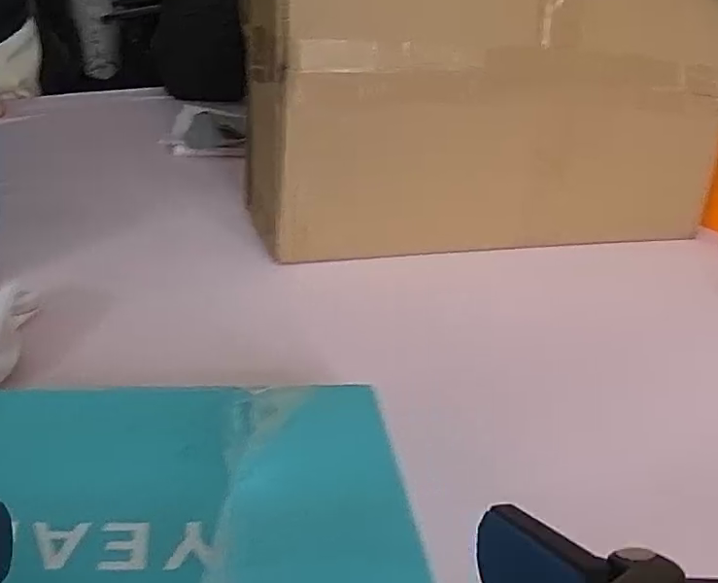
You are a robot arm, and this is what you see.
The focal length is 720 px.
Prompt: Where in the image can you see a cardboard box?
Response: x=479, y=76

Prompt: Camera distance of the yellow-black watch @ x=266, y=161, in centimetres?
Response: I'd need a view that shows the yellow-black watch, and this one doesn't.

